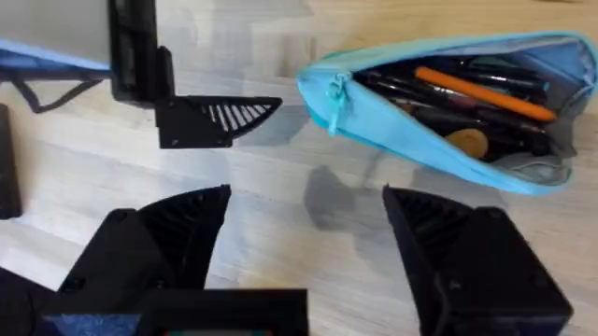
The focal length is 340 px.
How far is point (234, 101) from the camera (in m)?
0.287
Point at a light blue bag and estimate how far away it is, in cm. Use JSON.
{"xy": [349, 110], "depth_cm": 29.5}
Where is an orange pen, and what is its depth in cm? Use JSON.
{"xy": [534, 111], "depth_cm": 26.9}
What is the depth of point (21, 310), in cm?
177.4
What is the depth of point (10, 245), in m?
0.553
